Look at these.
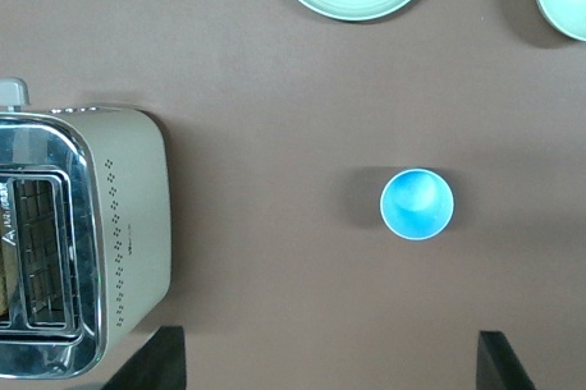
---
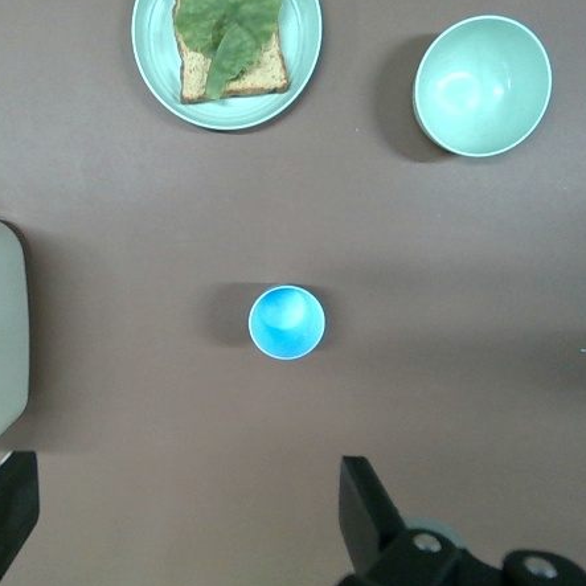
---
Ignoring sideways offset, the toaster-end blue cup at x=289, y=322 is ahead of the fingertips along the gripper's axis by 43.3 cm.
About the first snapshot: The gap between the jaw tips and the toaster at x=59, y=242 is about 38.5 cm.
